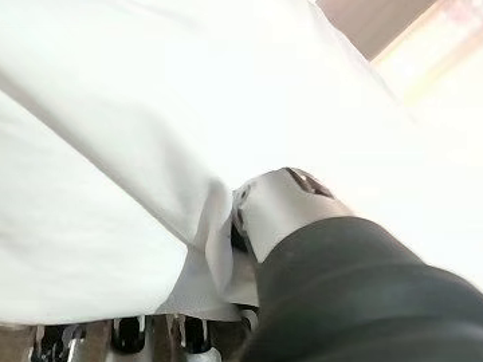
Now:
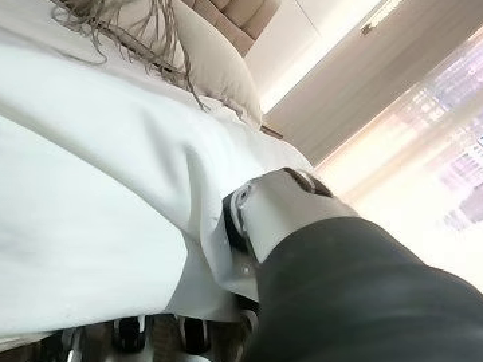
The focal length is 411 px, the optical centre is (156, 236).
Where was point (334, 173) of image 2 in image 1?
[371, 85]
